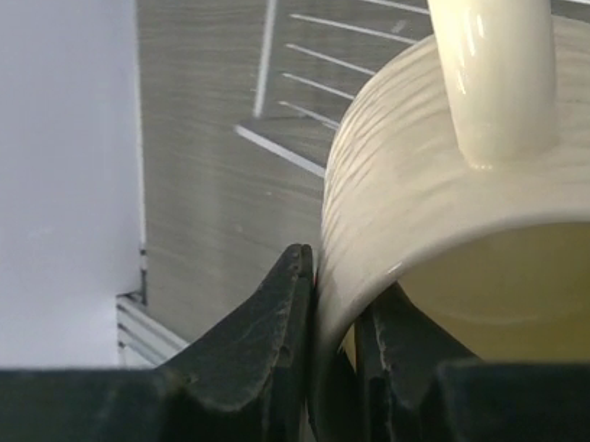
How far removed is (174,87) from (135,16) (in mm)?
122

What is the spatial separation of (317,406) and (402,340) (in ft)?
0.10

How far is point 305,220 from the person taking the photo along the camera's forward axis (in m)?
0.59

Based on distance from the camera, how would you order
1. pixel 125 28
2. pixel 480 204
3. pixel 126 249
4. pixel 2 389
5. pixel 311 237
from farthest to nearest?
pixel 126 249, pixel 125 28, pixel 311 237, pixel 480 204, pixel 2 389

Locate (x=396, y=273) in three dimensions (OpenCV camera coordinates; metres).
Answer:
(0.017, 0.008, 0.100)

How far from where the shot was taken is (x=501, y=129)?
9.2 cm

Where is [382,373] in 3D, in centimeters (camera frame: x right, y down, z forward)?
(1.1, 1.9, 7.8)

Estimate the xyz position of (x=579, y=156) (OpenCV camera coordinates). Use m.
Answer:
(0.044, -0.010, 0.093)

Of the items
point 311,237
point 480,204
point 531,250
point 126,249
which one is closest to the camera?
point 480,204

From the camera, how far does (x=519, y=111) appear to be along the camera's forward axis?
0.298ft

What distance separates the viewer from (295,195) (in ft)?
1.95

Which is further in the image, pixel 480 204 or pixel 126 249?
pixel 126 249

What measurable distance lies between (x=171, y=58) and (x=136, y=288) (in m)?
0.38

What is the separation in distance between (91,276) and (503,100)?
89.1cm

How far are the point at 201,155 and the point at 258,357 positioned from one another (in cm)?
64.4

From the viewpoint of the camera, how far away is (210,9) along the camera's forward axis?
0.65 meters

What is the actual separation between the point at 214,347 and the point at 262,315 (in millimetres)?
15

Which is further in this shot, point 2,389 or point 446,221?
point 446,221

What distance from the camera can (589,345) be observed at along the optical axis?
16.8cm

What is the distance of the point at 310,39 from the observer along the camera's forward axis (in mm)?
545

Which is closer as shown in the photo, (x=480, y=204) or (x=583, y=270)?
(x=480, y=204)

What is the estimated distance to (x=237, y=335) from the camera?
93 mm

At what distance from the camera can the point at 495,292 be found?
182 millimetres
